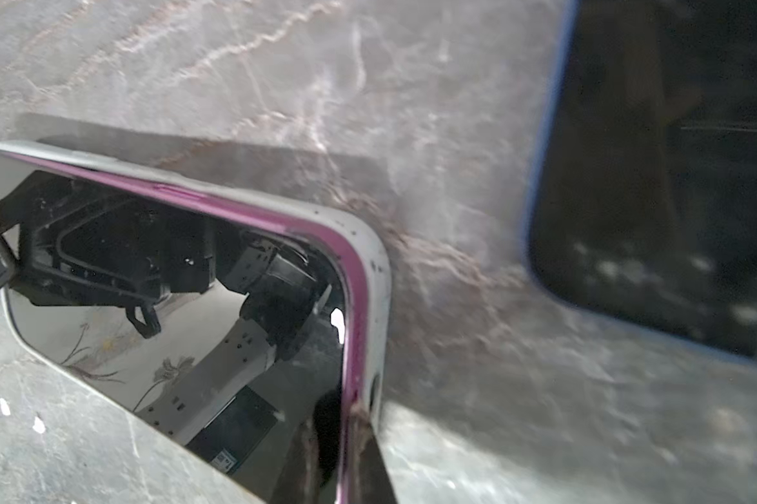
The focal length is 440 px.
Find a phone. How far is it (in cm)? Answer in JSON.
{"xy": [205, 298], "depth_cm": 11.5}
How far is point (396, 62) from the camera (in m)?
0.088
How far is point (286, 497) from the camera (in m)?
0.067
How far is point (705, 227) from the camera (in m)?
0.065
